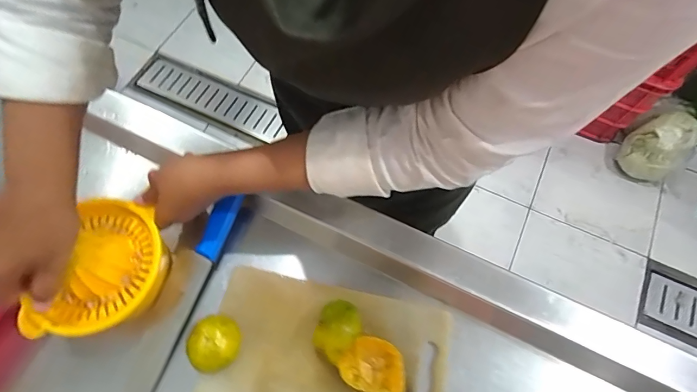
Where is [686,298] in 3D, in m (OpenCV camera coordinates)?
(1.218, 0.368, 1.401)

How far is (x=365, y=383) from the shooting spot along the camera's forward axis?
1.157 ft

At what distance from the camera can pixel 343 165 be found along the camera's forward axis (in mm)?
333

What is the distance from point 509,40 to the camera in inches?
8.03

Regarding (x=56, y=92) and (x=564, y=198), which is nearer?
(x=56, y=92)

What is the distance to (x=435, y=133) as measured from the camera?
0.305 meters

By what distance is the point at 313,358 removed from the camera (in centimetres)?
40.3

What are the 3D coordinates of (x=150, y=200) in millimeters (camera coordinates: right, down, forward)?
(-208, 4, 408)

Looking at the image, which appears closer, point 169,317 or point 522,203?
point 169,317

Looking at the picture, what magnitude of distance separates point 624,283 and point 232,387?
149.5cm

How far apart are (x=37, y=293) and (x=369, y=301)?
32.4 centimetres

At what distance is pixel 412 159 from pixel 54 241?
0.302 m

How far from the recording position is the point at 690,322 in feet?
4.451

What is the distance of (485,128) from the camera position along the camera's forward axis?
10.68 inches

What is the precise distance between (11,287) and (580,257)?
5.243ft

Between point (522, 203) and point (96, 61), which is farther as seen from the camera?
point (522, 203)

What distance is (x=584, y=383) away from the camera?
785 mm

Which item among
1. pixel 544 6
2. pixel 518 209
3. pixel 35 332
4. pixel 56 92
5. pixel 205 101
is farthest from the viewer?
pixel 205 101

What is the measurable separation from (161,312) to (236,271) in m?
0.088

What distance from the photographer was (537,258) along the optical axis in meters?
1.362

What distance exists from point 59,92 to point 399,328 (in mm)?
384

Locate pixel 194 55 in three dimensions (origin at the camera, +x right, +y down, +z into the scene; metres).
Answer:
(-0.674, -0.614, 1.704)

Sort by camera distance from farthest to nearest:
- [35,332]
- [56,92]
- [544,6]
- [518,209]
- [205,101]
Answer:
[205,101] → [518,209] → [35,332] → [56,92] → [544,6]
